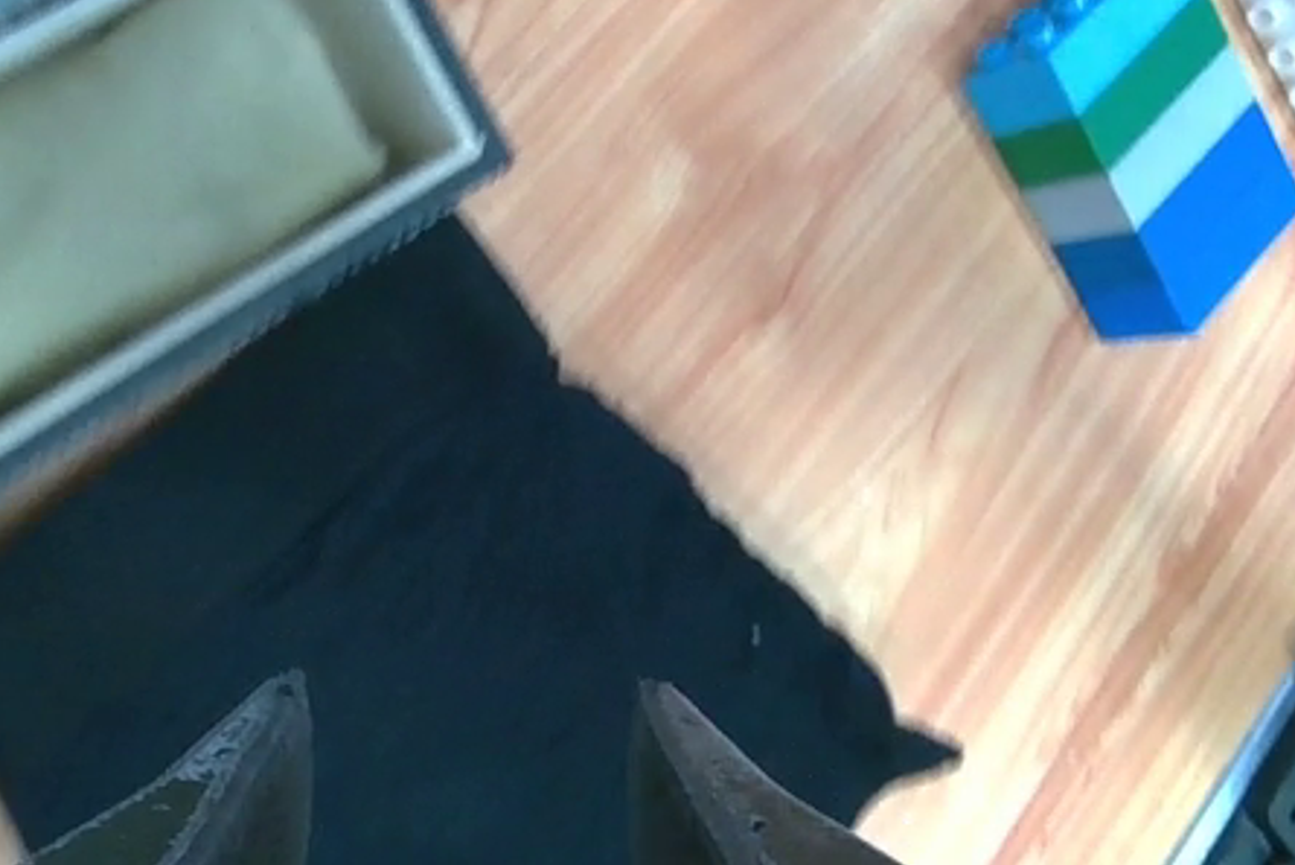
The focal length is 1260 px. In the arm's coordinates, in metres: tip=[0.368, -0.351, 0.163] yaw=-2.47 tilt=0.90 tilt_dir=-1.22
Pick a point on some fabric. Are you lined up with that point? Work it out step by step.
Fabric: pixel (45, 222)
Spot straight below the gripper: (231, 601)
Error right in the image: about -0.042 m
Error up in the image: about 0.072 m
Image right, in the arm's axes = (cos(yaw), sin(yaw)) = (cos(-2.47), sin(-2.47)) = (-0.783, -0.622)
Image up, in the arm's axes = (-sin(yaw), cos(yaw)) = (0.622, -0.783)
Move = error right * image right + error up * image up = -0.042 * (-0.783, -0.622) + 0.072 * (0.622, -0.783) = (0.078, -0.030) m
Target = tip + move = (0.368, -0.351) + (0.078, -0.030) = (0.446, -0.381) m
Length of the move = sqrt(0.078^2 + (-0.030)^2) = 0.084 m
Lined up (within 0.02 m)? 0.084 >= 0.02, so no
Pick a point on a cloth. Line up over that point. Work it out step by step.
Cloth: pixel (394, 522)
Spot straight below the gripper: (231, 601)
Error right in the image: about 0.038 m
Error up in the image: about 0.019 m
Image right, in the arm's axes = (cos(yaw), sin(yaw)) = (cos(-2.47), sin(-2.47)) = (-0.783, -0.622)
Image up, in the arm's axes = (-sin(yaw), cos(yaw)) = (0.622, -0.783)
Move = error right * image right + error up * image up = 0.038 * (-0.783, -0.622) + 0.019 * (0.622, -0.783) = (-0.018, -0.039) m
Target = tip + move = (0.368, -0.351) + (-0.018, -0.039) = (0.350, -0.390) m
Length of the move = sqrt((-0.018)^2 + (-0.039)^2) = 0.043 m
Already lined up (within 0.02 m)? 0.043 >= 0.02, so no
